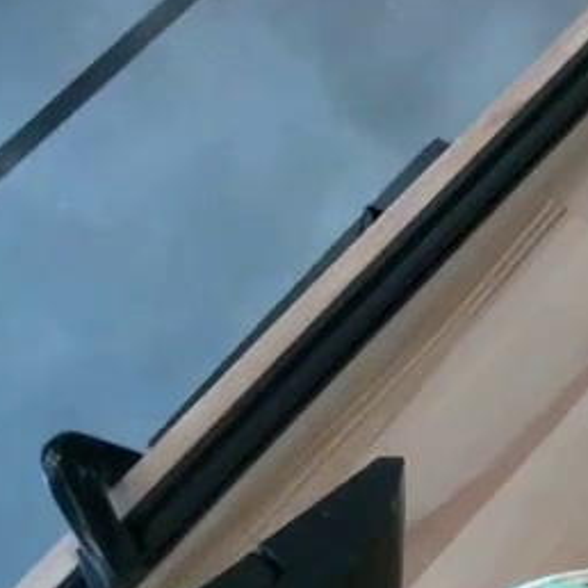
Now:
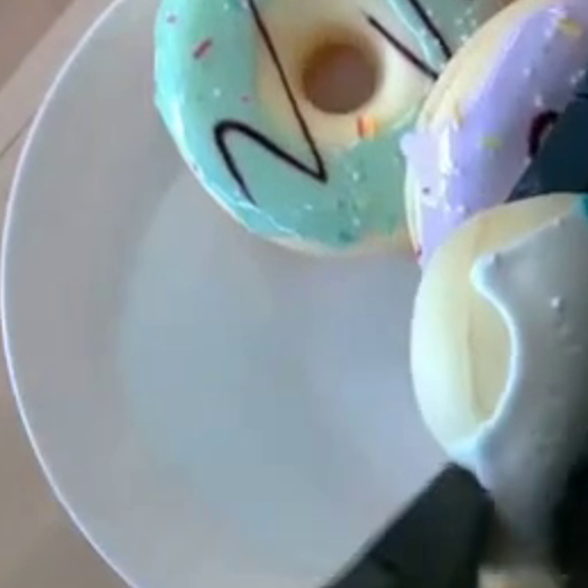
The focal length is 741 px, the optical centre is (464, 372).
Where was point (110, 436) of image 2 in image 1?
out of view
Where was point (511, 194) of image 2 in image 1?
out of view
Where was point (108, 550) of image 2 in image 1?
out of view
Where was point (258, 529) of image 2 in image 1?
out of view
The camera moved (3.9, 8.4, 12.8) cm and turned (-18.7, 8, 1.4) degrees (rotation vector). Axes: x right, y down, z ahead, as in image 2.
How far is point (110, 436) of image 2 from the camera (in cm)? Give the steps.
Same point in image 1: out of view, so can't triangulate
Estimated depth ≈ 18.0 cm
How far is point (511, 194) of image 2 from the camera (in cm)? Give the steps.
Same point in image 1: out of view, so can't triangulate
Estimated depth ≈ 11.1 cm
